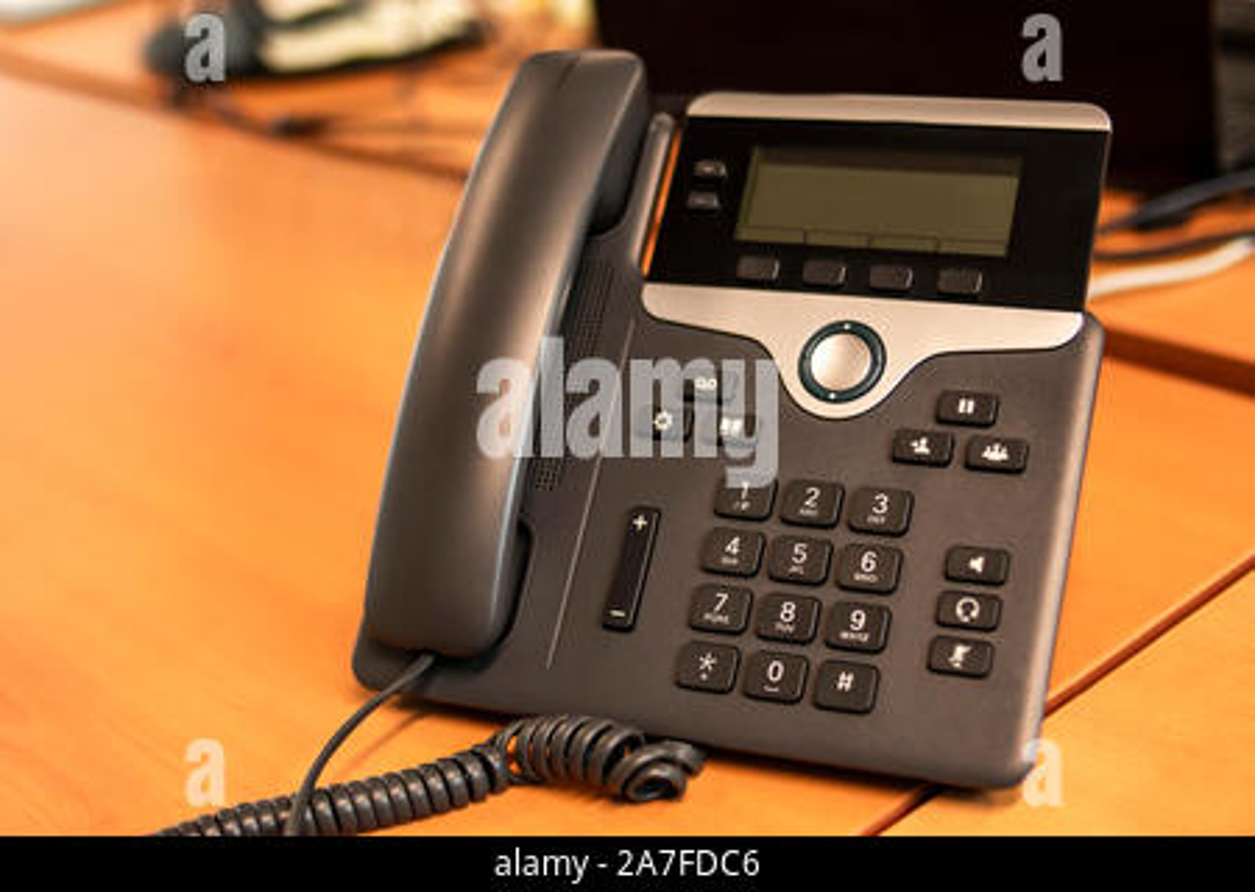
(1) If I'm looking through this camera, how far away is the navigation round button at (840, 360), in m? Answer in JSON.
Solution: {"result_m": 0.67}
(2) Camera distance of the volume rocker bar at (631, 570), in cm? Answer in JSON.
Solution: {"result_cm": 66}
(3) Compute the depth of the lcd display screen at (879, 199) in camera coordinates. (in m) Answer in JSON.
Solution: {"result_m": 0.70}
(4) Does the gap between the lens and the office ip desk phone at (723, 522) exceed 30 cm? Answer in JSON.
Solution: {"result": true}
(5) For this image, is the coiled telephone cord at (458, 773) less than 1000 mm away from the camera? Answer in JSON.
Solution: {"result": true}
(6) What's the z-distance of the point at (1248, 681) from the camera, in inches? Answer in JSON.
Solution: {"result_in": 26}
